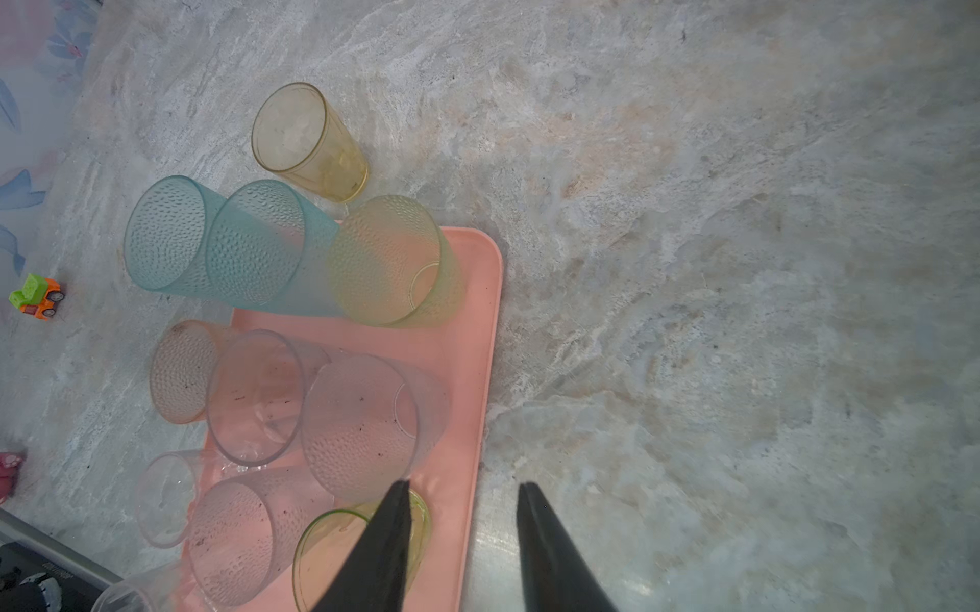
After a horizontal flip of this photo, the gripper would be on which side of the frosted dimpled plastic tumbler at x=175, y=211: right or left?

left

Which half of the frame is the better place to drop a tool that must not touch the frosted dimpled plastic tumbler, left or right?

right

